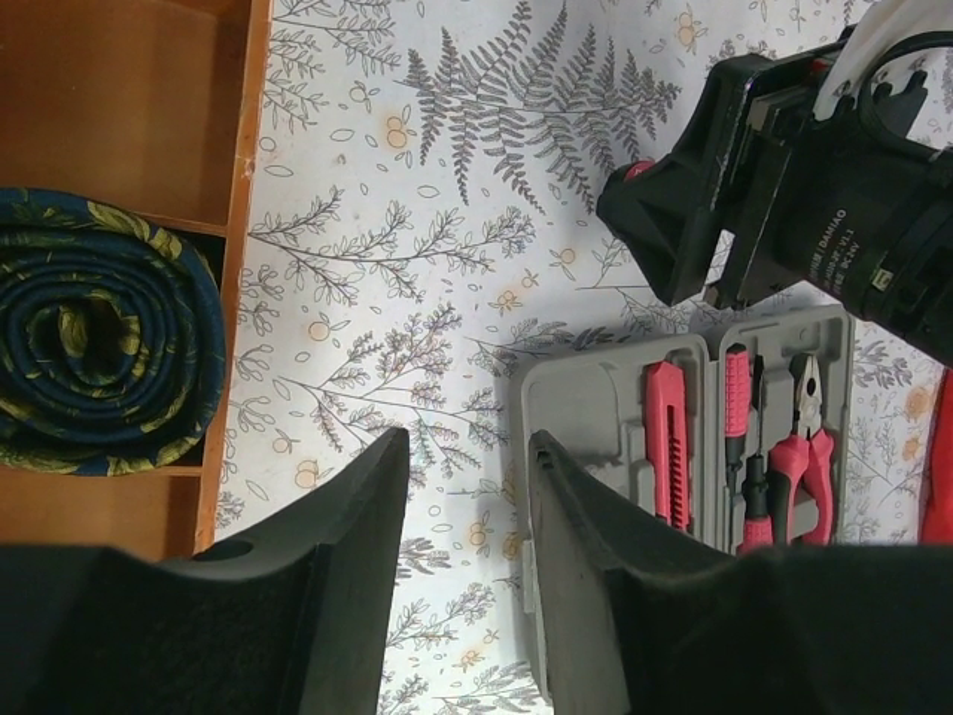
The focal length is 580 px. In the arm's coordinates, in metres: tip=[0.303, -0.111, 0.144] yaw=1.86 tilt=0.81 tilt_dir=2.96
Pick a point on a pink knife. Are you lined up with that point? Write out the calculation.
Pink knife: at (666, 441)
Spot straight below the gripper: (346, 360)
Gap right in the picture ≈ 0.177 m
Gap up in the picture ≈ -0.057 m
Picture right, in the arm's axes = (cos(yaw), sin(yaw)) = (cos(1.86), sin(1.86)) = (-0.285, 0.958)
Picture up, in the arm's axes = (-sin(yaw), cos(yaw)) = (-0.958, -0.285)
Move = gap right * picture right + gap up * picture up = 0.177 * (-0.285, 0.958) + (-0.057) * (-0.958, -0.285) = (0.004, 0.186) m
New position = tip + move = (0.303, -0.111) + (0.004, 0.186) = (0.307, 0.075) m
Distance to move = sqrt(0.004^2 + 0.186^2) = 0.186 m
Lined up (within 0.02 m)? 0.186 >= 0.02, so no
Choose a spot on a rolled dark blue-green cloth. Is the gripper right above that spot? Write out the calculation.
Rolled dark blue-green cloth: at (97, 350)
Spot straight below the gripper: (346, 360)
Gap right in the picture ≈ -0.093 m
Gap up in the picture ≈ 0.015 m
Picture right, in the arm's axes = (cos(yaw), sin(yaw)) = (cos(1.86), sin(1.86)) = (-0.285, 0.958)
Picture up, in the arm's axes = (-sin(yaw), cos(yaw)) = (-0.958, -0.285)
Move = gap right * picture right + gap up * picture up = -0.093 * (-0.285, 0.958) + 0.015 * (-0.958, -0.285) = (0.012, -0.093) m
New position = tip + move = (0.303, -0.111) + (0.012, -0.093) = (0.315, -0.204) m
Distance to move = sqrt(0.012^2 + (-0.093)^2) = 0.094 m
Lined up (within 0.02 m)? 0.094 >= 0.02, so no
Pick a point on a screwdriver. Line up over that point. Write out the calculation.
Screwdriver: at (739, 402)
Spot straight below the gripper: (346, 360)
Gap right in the picture ≈ 0.225 m
Gap up in the picture ≈ -0.038 m
Picture right, in the arm's axes = (cos(yaw), sin(yaw)) = (cos(1.86), sin(1.86)) = (-0.285, 0.958)
Picture up, in the arm's axes = (-sin(yaw), cos(yaw)) = (-0.958, -0.285)
Move = gap right * picture right + gap up * picture up = 0.225 * (-0.285, 0.958) + (-0.038) * (-0.958, -0.285) = (-0.028, 0.226) m
New position = tip + move = (0.303, -0.111) + (-0.028, 0.226) = (0.275, 0.115) m
Distance to move = sqrt((-0.028)^2 + 0.226^2) = 0.228 m
Lined up before the move (within 0.02 m)? 0.228 >= 0.02, so no
